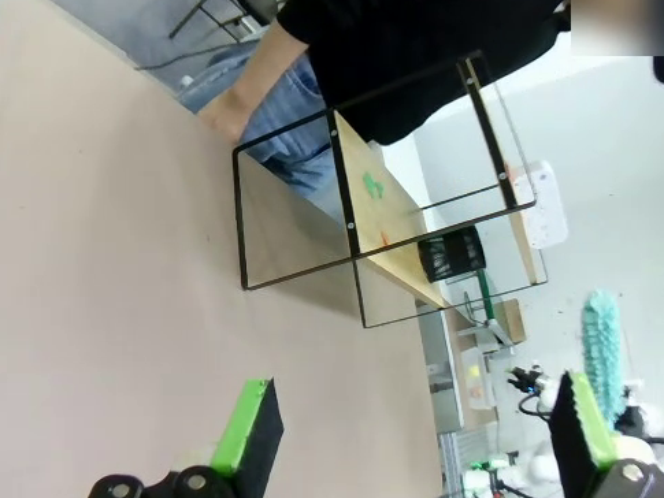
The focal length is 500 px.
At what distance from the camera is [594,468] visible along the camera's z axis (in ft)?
0.310

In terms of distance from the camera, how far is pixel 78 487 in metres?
0.396

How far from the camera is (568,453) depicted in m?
0.113

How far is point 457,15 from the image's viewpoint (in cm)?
80.9

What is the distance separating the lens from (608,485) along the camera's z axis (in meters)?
0.084

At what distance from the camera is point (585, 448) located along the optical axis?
102mm
